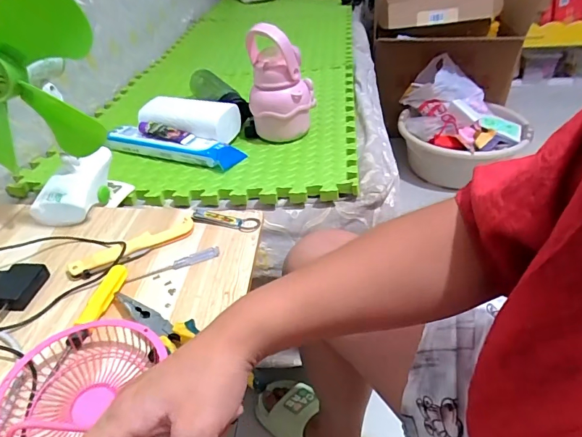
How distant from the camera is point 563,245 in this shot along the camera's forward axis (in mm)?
218

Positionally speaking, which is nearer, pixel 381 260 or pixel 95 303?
pixel 381 260

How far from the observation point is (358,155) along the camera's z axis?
714mm

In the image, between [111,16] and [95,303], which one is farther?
[111,16]

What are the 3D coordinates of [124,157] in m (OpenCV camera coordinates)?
(-0.324, -0.119, 0.782)

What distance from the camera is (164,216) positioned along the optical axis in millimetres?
538

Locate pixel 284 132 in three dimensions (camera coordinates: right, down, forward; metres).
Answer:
(-0.014, -0.171, 0.795)

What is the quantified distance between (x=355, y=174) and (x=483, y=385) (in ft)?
1.36

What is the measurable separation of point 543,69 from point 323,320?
7.337 feet

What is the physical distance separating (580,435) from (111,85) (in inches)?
45.08

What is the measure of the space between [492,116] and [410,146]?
0.30m

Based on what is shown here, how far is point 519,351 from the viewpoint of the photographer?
258 mm

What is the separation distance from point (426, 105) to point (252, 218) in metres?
1.10

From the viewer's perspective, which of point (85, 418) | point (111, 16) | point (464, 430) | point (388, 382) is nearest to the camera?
point (85, 418)

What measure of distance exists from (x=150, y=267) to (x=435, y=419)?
0.35 metres

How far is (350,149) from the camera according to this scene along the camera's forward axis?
0.73m

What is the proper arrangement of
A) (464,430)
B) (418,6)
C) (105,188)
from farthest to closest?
1. (418,6)
2. (105,188)
3. (464,430)

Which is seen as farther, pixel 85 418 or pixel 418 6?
pixel 418 6

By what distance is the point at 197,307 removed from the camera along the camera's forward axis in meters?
0.43

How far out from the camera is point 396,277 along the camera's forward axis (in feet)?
0.90

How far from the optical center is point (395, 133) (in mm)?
1774

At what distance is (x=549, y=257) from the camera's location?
22.5 centimetres

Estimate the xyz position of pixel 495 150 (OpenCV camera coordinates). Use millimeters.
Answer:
(638, -213, 1255)
